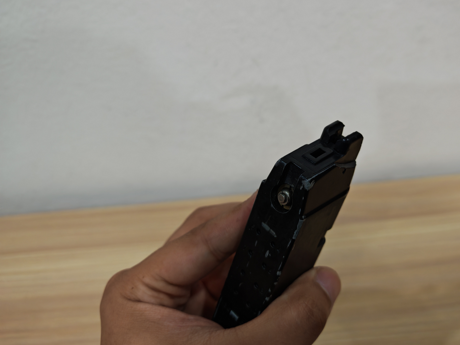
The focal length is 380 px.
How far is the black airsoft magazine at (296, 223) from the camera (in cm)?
17.3
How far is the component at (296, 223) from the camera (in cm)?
17.3
